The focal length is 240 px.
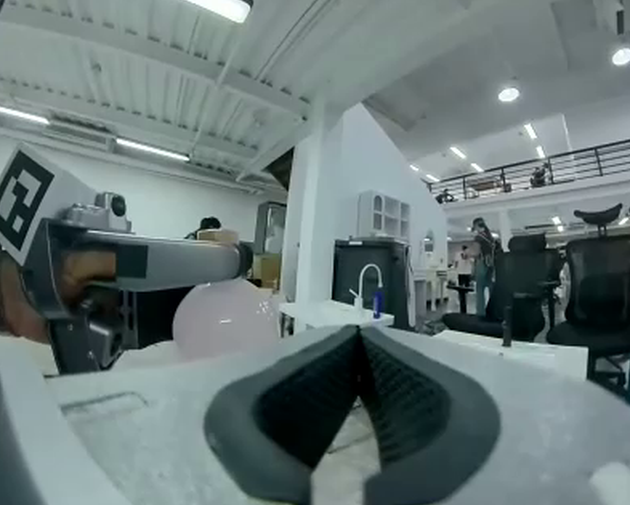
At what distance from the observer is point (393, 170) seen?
4026 millimetres

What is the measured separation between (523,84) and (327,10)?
6688 millimetres

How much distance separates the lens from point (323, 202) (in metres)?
2.127

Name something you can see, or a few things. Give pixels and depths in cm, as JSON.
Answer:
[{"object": "faucet", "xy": [359, 298], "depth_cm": 172.0}]

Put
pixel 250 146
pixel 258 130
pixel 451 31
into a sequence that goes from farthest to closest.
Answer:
pixel 250 146, pixel 258 130, pixel 451 31

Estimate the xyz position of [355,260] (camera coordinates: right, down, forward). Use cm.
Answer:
(34.5, 7.4, 208.6)

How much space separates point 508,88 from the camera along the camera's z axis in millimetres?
3598

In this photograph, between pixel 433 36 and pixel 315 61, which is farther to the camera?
pixel 315 61

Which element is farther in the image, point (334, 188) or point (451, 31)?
point (334, 188)

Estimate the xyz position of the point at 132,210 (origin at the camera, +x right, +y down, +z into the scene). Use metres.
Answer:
(-3.574, -0.662, 4.210)

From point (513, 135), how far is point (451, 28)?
763.0 centimetres

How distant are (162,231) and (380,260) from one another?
14.526 feet

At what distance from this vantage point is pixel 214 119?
2994 millimetres

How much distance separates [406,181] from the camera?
4229 millimetres

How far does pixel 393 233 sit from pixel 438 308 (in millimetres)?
1841

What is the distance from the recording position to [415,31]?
1141 millimetres

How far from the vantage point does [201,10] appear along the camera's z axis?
1.249 m

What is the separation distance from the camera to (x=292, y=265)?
2918 mm
